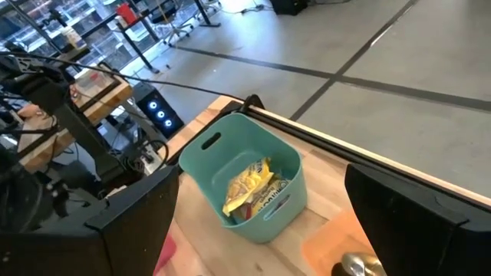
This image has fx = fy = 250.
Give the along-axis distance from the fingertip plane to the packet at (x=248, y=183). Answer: 327 mm
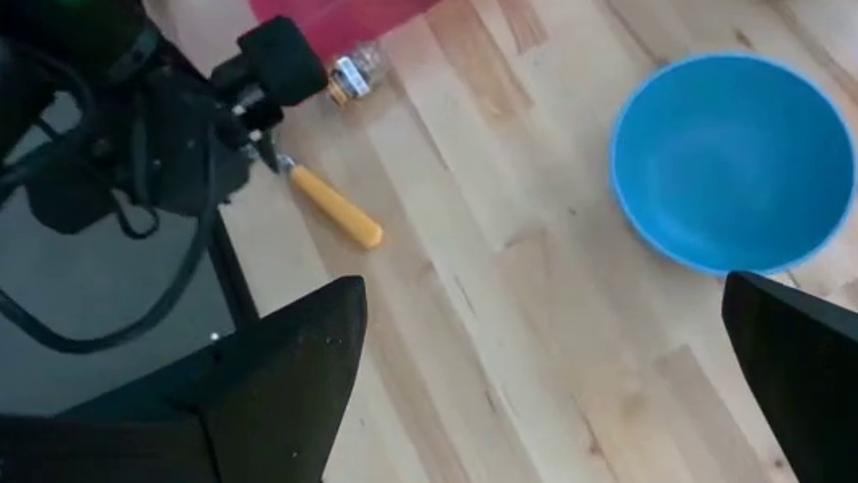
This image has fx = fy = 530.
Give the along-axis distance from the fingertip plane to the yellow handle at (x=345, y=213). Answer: 299 mm
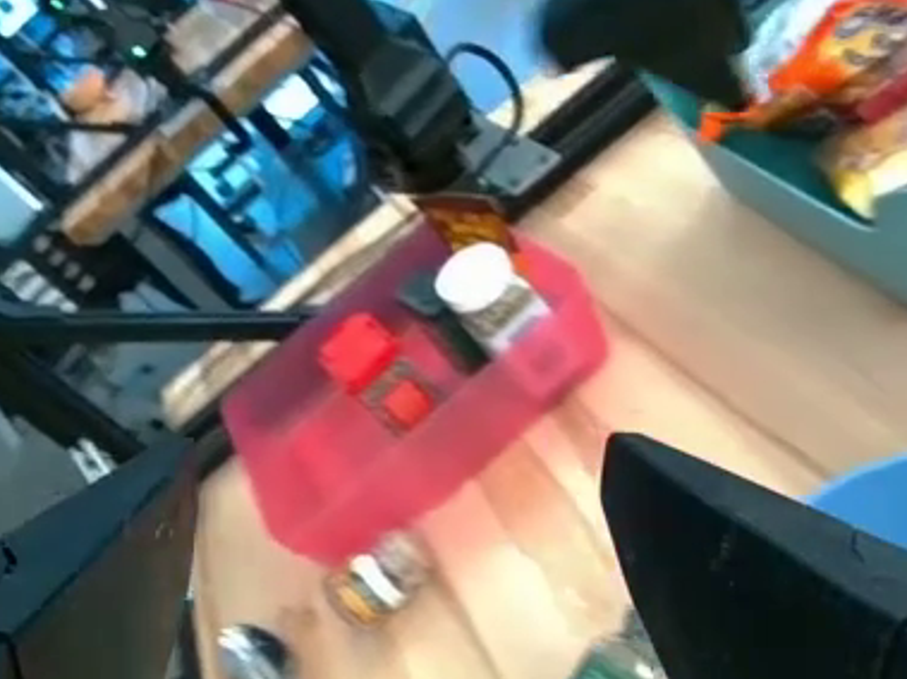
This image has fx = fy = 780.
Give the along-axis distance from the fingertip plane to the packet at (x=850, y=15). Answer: 344 mm
